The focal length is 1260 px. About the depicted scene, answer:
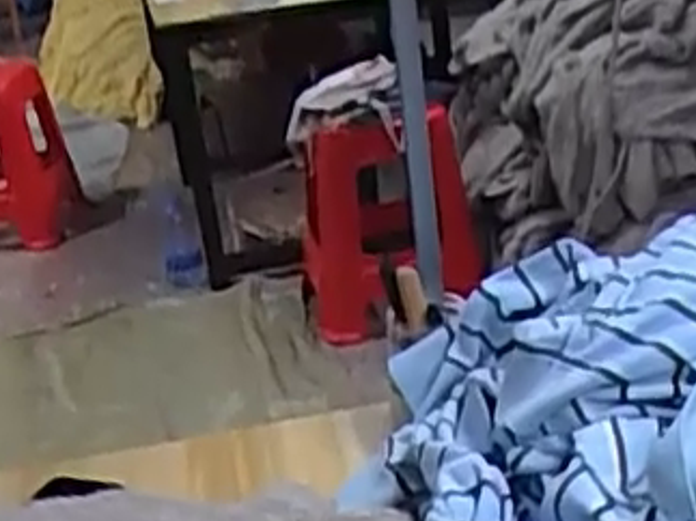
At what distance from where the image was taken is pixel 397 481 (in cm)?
100.1

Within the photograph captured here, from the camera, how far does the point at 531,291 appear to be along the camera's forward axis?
1052 mm

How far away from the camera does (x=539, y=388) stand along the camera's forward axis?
0.892 meters

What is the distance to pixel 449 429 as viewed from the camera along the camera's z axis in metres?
1.000

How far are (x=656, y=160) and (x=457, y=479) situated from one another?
1.841m

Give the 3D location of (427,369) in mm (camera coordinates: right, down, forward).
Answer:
(70, 95, 1093)

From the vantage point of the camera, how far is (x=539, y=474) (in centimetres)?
86.8

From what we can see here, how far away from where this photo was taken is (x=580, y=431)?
84.0 cm

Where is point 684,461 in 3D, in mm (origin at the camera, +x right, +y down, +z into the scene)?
(211, 126, 777)

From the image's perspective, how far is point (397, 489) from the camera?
99.7 cm

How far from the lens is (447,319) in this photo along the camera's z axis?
1069mm

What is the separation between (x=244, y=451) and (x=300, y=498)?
1.253 feet

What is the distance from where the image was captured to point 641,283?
0.917m

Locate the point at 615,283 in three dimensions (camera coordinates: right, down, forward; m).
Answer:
(0.201, 0.017, 0.942)
